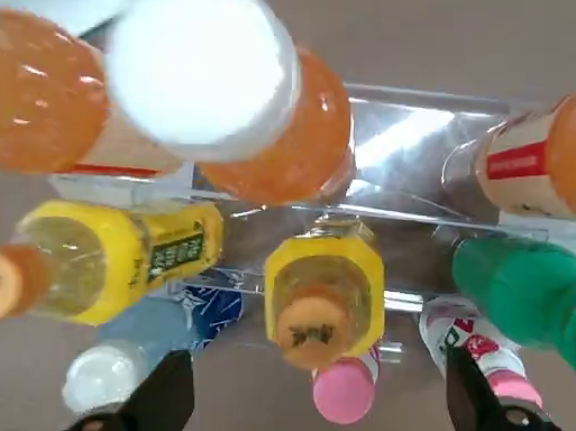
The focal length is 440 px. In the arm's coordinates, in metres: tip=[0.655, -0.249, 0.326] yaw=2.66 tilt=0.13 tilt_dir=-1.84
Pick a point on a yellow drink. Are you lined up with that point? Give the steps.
Yellow drink: pixel (320, 303)
Spot straight below the gripper: (325, 345)
Gap right in the picture ≈ -0.002 m
Gap up in the picture ≈ 0.015 m
Picture right, in the arm's axes = (cos(yaw), sin(yaw)) = (cos(2.66), sin(2.66)) = (-0.886, 0.463)
Picture up, in the arm's axes = (-sin(yaw), cos(yaw)) = (-0.463, -0.886)
Move = gap right × picture right + gap up × picture up = -0.002 × (-0.886, 0.463) + 0.015 × (-0.463, -0.886) = (-0.005, -0.014) m
Target = tip + move = (0.655, -0.249) + (-0.005, -0.014) = (0.650, -0.263) m
Length of the move = √((-0.005)² + (-0.014)²) = 0.015 m
Lined up (within 0.02 m)? 0.015 < 0.02, so yes
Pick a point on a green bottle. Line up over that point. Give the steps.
Green bottle: pixel (572, 310)
Spot straight below the gripper: (325, 345)
Gap right in the picture ≈ 0.107 m
Gap up in the picture ≈ 0.005 m
Picture right, in the arm's axes = (cos(yaw), sin(yaw)) = (cos(2.66), sin(2.66)) = (-0.886, 0.463)
Picture up, in the arm's axes = (-sin(yaw), cos(yaw)) = (-0.463, -0.886)
Move = gap right × picture right + gap up × picture up = 0.107 × (-0.886, 0.463) + 0.005 × (-0.463, -0.886) = (-0.097, 0.045) m
Target = tip + move = (0.655, -0.249) + (-0.097, 0.045) = (0.558, -0.204) m
Length of the move = √((-0.097)² + 0.045²) = 0.107 m
Lined up to begin with (within 0.02 m)? 0.107 ≥ 0.02, so no
